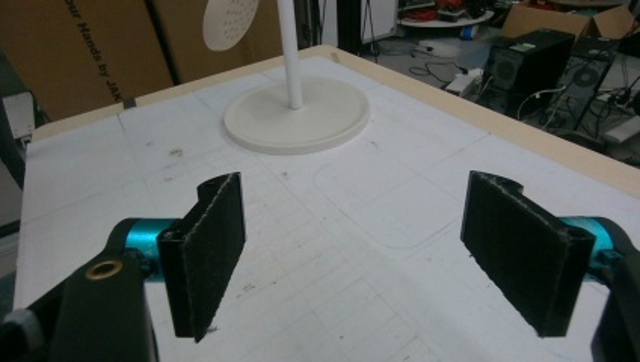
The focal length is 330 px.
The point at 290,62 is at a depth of 43.0 centimetres.
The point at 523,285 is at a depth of 7.6 centimetres.
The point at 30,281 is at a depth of 28.1 centimetres.
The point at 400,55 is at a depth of 270.8 centimetres.
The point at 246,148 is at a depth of 42.0 centimetres.
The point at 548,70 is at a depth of 155.0 centimetres.
